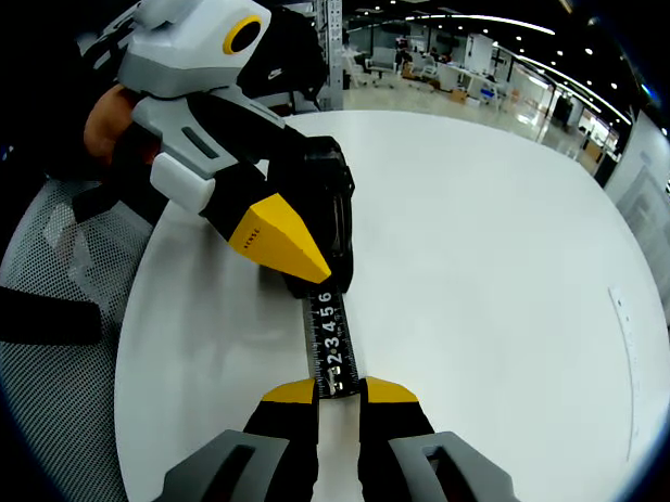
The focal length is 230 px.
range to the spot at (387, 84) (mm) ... 3148
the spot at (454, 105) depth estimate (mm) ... 2710
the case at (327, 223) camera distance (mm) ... 130
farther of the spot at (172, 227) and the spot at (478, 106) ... spot at (478, 106)
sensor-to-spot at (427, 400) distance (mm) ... 112
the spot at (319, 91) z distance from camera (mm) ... 786
